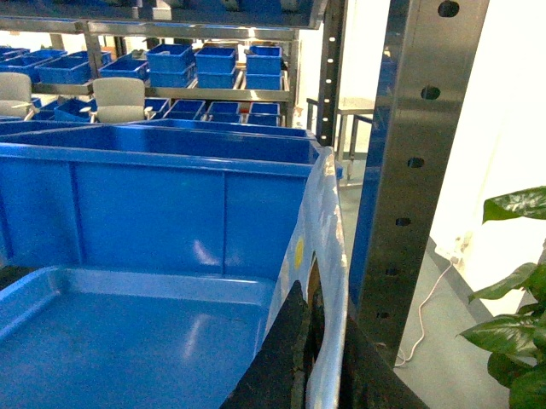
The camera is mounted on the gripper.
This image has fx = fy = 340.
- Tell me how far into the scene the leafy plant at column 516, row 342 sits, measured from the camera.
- ~902 mm
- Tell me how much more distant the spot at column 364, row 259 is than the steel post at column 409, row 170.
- ~47 mm
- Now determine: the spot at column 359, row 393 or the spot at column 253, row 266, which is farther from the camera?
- the spot at column 253, row 266
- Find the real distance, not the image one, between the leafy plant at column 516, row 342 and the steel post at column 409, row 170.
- ~920 mm
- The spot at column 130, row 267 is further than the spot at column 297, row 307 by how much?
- ~372 mm
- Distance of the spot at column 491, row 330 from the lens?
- ~953 mm
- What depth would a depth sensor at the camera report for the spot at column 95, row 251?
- ~451 mm
